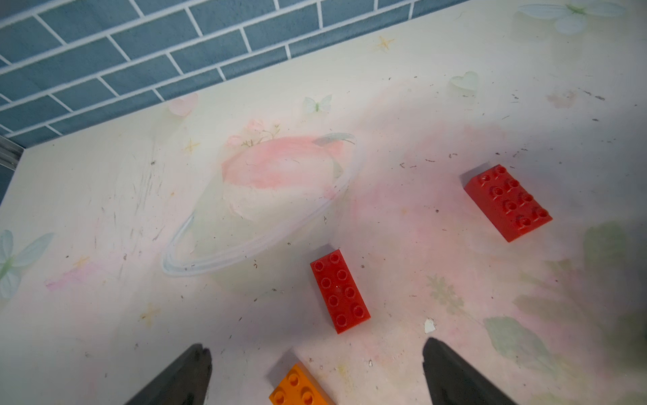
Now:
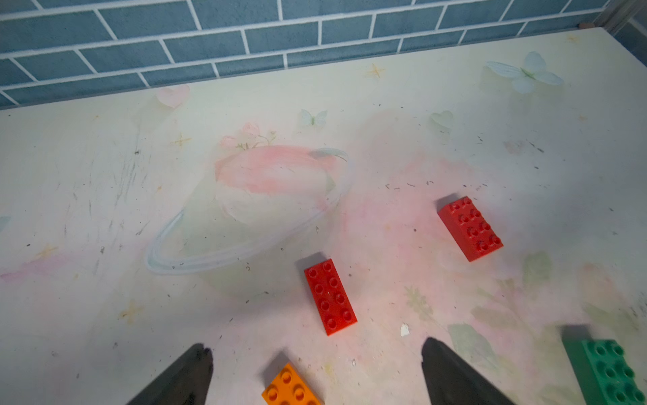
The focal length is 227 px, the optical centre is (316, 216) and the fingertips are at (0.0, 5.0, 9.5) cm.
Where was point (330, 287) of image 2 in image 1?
[338, 280]
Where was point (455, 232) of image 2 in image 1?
[487, 208]
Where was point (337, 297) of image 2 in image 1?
[346, 290]
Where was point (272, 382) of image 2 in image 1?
[279, 384]
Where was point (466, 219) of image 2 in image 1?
[500, 191]
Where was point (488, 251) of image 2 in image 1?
[532, 227]
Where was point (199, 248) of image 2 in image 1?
[208, 248]
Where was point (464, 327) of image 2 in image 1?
[505, 321]
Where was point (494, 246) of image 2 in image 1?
[540, 220]
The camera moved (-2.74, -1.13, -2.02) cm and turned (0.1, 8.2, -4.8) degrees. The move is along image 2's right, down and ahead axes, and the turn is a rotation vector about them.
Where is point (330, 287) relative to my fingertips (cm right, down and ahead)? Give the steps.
Same point in image 1: (338, 280)
Lens distortion: small
With the camera's turn undone = (338, 280) rotated by (-0.1, -8.2, 4.8) degrees = (300, 281)
Parallax in x = 300 - 330 = -30 px
Pixels from centre = 300 - 316 = -16 px
Depth = (focal length * move right - pixels from centre * move ahead) / parallax = (227 * (-2.74) - (-16) * (-2.02)) / (-30) = (-621.98 - 32.32) / (-30) = -654.3 / (-30) = 21.8 cm
Right of the camera ≈ 1.4 cm
Down from the camera ≈ 6.3 cm
Offset = (right, down, depth) - fingertips = (1.4, 6.3, 21.8) - (0.0, 5.0, 9.5) = (1.4, 1.3, 12.3) cm
Between the fingers? no
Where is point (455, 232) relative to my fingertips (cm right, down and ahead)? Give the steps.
Same point in image 1: (487, 208)
Lens distortion: small
With the camera's turn undone = (487, 208) rotated by (-0.1, -8.2, 4.8) degrees = (441, 221)
Parallax in x = 441 - 455 = -14 px
Pixels from centre = 441 - 316 = 125 px
Depth = (focal length * move right - pixels from centre * move ahead) / parallax = (227 * (-2.74) - 125 * (-2.02)) / (-14) = (-621.98 - (-252.5)) / (-14) = -369.48 / (-14) = 26.4 cm
Right of the camera ≈ 16.2 cm
Down from the camera ≈ 1.7 cm
Offset = (right, down, depth) - fingertips = (16.2, 1.7, 26.4) - (0.0, 5.0, 9.5) = (16.2, -3.3, 16.9) cm
Between the fingers? no
